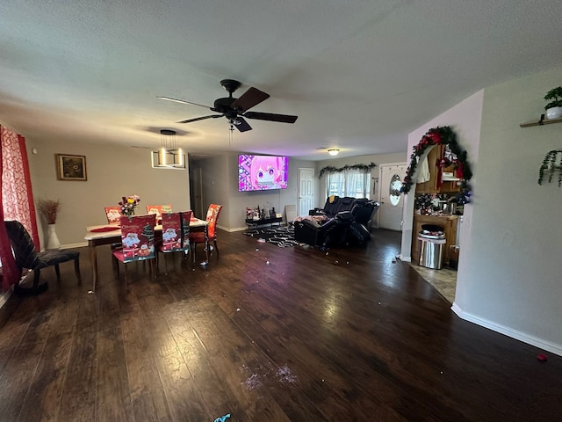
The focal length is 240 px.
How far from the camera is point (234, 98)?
2.46m

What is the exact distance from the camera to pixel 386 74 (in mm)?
2033

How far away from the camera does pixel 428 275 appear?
12.1 feet

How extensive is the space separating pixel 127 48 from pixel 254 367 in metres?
2.52

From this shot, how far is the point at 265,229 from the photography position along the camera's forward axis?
7.32 metres

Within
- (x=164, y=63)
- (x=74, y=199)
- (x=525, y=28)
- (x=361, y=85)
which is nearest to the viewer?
(x=525, y=28)

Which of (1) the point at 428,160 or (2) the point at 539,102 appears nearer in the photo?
(2) the point at 539,102

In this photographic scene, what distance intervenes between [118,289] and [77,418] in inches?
78.9

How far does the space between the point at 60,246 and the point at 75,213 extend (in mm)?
755

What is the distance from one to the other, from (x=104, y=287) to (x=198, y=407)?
8.36ft

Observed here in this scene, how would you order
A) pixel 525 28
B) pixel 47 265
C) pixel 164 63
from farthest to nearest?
pixel 47 265, pixel 164 63, pixel 525 28

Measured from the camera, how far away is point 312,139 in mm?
4922

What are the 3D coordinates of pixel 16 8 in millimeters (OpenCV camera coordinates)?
(-1419, -1085, 1273)

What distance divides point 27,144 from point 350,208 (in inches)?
288

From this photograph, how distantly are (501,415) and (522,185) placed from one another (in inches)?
71.8

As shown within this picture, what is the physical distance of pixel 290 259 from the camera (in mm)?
4469

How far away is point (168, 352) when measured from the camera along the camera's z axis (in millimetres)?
2031

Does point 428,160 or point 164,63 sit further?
point 428,160

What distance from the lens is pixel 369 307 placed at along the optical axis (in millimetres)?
2754

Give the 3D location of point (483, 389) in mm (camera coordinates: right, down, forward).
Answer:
(1425, 1252, 1673)

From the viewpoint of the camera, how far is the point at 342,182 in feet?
28.1

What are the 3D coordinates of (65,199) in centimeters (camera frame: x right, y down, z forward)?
(-465, -26, 512)

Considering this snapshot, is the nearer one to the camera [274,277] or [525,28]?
[525,28]
